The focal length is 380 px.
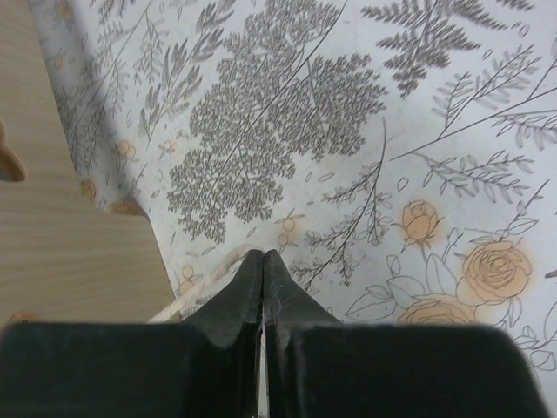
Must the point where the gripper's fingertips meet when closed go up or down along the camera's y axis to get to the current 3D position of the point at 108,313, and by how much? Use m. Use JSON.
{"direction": "down", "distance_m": 0.032}

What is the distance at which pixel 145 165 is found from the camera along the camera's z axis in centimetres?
24.5

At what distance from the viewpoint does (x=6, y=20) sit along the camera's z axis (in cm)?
20.1

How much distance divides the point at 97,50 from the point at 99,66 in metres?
0.01

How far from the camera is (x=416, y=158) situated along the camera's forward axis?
18.8 cm

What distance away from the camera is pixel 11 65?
0.628 ft

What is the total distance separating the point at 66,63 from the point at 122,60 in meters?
0.06

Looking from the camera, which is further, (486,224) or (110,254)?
(110,254)

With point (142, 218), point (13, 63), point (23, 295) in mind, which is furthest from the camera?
point (142, 218)

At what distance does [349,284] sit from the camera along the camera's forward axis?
19.6 cm

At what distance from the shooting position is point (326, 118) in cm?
20.5

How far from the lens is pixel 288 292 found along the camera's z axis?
98 millimetres

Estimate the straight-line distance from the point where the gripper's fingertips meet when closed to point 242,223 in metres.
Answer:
0.07

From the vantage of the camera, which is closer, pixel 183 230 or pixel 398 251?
pixel 398 251

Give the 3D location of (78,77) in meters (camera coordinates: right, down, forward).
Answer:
(-0.147, -0.097, 0.272)

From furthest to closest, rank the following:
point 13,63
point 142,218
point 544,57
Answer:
point 142,218
point 13,63
point 544,57

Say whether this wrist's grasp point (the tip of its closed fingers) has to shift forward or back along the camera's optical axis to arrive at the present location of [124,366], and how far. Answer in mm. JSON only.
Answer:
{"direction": "back", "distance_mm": 118}

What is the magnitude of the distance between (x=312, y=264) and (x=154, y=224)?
0.352ft

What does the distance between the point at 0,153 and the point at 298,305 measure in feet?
0.52

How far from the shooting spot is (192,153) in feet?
0.77

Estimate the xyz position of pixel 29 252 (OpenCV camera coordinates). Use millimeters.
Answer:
(-108, 19, 158)

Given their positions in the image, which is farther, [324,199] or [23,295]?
[324,199]

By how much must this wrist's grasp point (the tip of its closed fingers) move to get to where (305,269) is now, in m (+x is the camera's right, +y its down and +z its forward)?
(0.020, 0.013, 0.055)

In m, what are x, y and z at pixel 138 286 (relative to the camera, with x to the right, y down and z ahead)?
(-0.079, 0.044, 0.209)

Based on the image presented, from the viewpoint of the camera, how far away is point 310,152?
0.21m

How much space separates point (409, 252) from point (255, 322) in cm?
12.6

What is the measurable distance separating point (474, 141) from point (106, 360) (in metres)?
0.19
